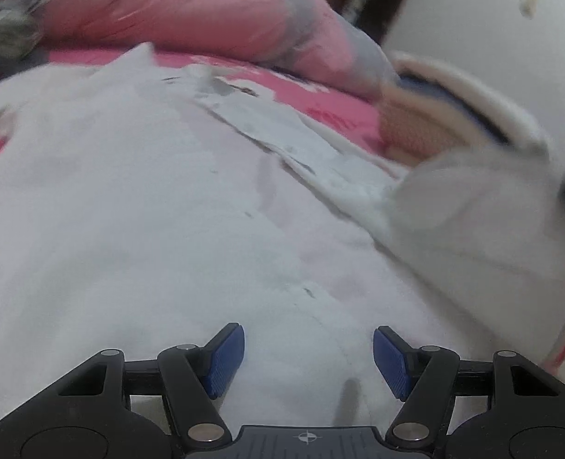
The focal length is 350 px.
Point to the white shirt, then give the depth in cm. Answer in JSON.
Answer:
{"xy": [122, 224], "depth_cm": 20.1}

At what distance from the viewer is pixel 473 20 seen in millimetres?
1327

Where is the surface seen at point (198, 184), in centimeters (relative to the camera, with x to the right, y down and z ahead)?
(-6.6, -3.6, 26.8)

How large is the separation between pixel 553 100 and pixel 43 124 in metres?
1.589

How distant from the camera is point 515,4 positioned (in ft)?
3.652

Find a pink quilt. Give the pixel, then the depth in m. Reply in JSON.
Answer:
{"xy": [197, 2], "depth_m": 0.573}

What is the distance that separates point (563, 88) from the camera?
98.4 centimetres

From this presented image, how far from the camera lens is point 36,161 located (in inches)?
7.94

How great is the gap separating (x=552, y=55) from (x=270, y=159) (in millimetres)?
1482

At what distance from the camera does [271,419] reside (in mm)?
134

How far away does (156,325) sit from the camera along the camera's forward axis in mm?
154

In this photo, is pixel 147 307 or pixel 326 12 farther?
pixel 326 12

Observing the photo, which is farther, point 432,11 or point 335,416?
point 432,11

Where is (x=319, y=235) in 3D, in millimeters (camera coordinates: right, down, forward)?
(28, 5, 262)

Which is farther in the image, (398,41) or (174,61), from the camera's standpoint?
(398,41)

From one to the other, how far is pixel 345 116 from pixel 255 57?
27.2 centimetres

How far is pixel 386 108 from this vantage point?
1.960 ft

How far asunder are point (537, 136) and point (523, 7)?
4.511 ft

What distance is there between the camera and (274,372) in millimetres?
154
